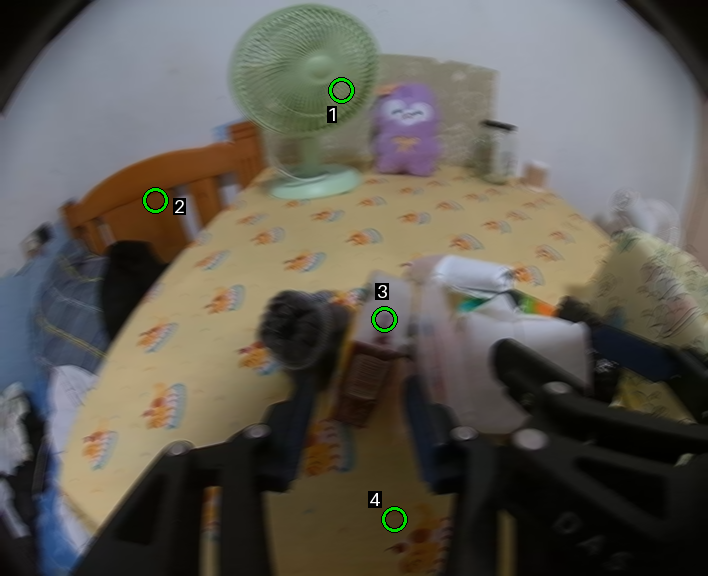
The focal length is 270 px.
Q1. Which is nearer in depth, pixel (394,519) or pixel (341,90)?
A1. pixel (394,519)

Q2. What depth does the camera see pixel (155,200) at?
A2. ~59 centimeters

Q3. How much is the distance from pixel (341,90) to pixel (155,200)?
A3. ~65 centimeters

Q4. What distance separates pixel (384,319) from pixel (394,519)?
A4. ~10 centimeters

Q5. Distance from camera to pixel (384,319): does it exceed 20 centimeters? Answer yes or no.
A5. no

